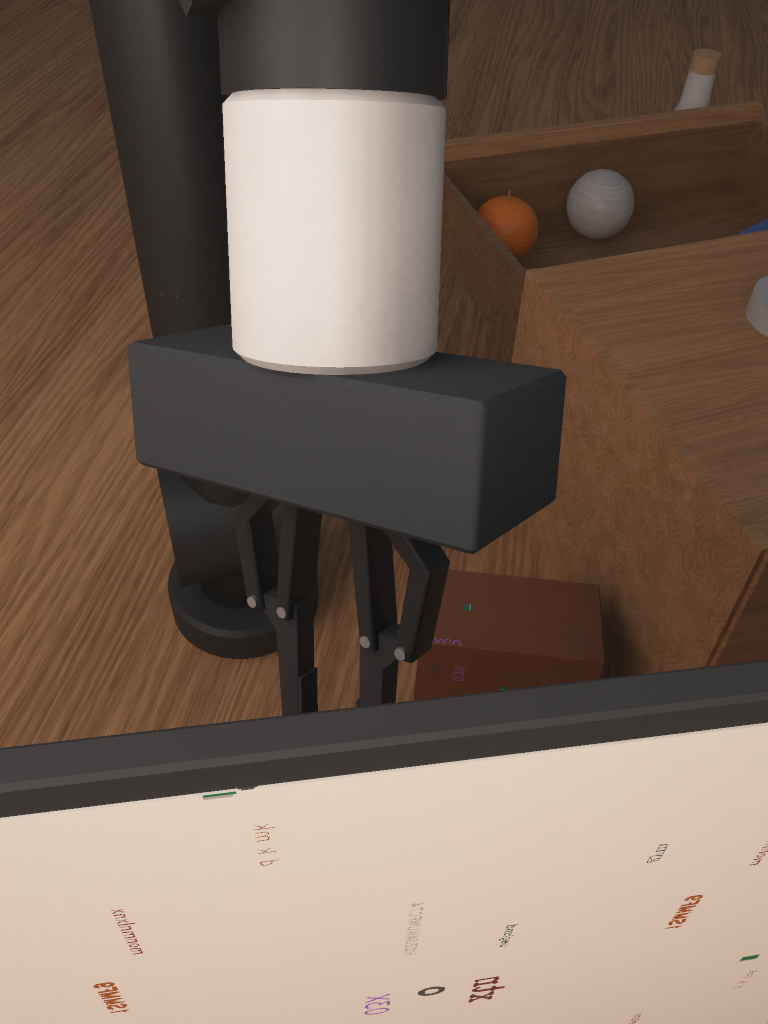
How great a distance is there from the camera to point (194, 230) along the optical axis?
51.9cm

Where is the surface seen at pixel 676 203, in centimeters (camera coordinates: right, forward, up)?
(32.0, 99.9, 33.7)

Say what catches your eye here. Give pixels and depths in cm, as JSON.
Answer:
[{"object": "ball", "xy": [600, 204], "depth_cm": 89.2}]

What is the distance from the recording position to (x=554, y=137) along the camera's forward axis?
0.916m

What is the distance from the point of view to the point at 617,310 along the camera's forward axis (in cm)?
67.3

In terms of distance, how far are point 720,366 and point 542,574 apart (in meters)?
0.233

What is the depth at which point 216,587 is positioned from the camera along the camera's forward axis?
0.683 m

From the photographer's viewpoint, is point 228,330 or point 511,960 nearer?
point 511,960

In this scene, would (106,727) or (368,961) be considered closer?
(368,961)

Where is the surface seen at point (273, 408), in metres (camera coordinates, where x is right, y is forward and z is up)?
(-0.035, 0.293, 0.033)

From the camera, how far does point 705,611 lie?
1.889ft

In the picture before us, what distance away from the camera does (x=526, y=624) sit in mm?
641

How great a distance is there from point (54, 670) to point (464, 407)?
540 mm

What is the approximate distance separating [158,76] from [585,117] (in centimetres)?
111.7

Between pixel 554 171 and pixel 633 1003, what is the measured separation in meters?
0.824

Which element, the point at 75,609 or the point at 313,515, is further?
the point at 75,609

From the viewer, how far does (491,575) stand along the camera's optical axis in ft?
2.202

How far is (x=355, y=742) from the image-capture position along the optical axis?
14.9cm
